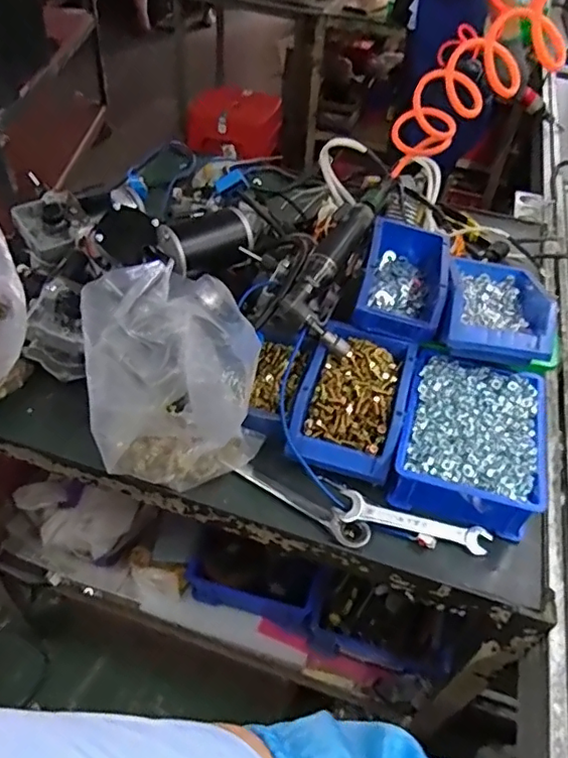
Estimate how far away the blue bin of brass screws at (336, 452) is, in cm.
64.8
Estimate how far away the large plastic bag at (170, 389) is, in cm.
57.3
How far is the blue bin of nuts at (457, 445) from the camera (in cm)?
63.2
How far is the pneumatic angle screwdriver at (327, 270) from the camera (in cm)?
71.5
